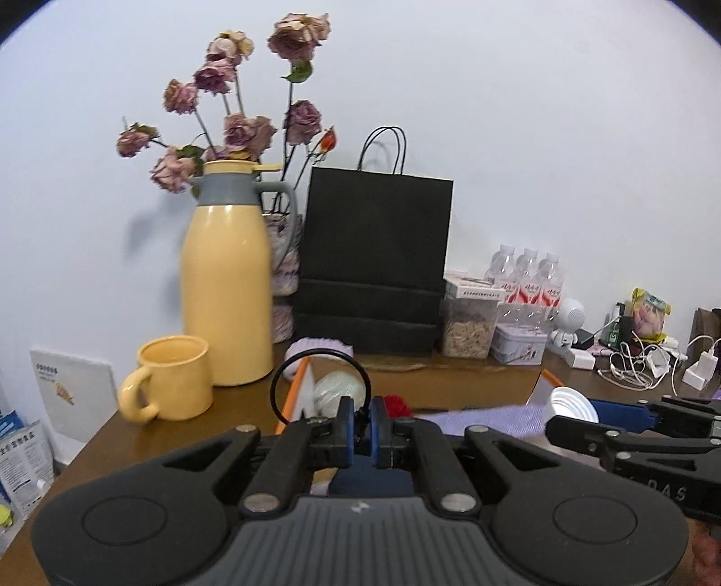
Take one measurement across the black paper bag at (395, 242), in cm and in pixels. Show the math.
Physical span ≈ 24.7 cm
Edge pixels: (304, 230), (446, 249)
Span in the image = √((446 − 304)² + (249 − 230)²) = 143 px
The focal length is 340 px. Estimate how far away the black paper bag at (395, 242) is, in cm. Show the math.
Distance from the camera = focal length × physical span ÷ span in the image = 340 × 24.7 ÷ 143 = 58.7 cm
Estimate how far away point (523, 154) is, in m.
0.612
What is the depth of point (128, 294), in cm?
67.5
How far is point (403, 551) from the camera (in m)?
0.046
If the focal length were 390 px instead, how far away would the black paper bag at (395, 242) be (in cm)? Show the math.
Distance from the camera = focal length × physical span ÷ span in the image = 390 × 24.7 ÷ 143 = 67.4 cm
